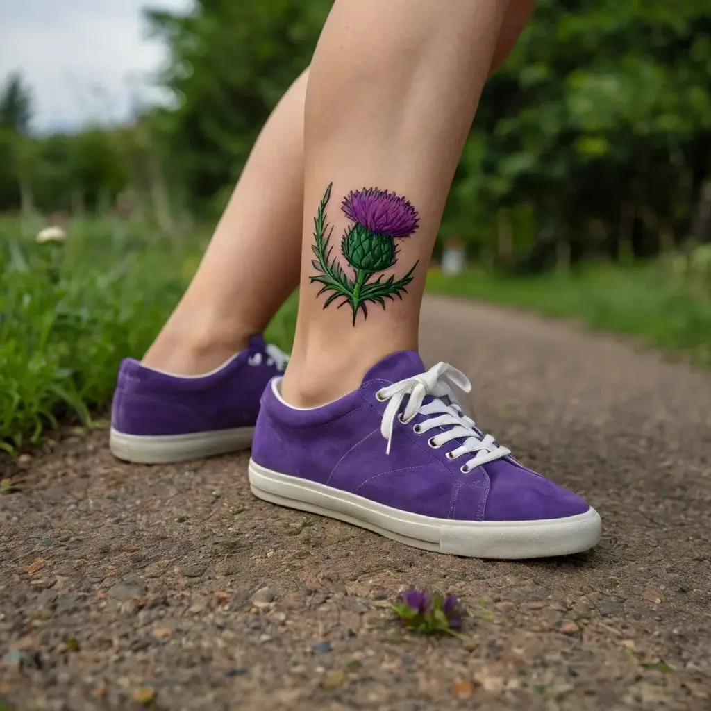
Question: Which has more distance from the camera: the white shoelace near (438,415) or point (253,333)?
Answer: point (253,333)

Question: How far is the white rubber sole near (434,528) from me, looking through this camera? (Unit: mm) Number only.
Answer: 836

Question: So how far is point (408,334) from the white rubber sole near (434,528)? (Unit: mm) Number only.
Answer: 146

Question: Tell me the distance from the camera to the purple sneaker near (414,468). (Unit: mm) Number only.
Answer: 853

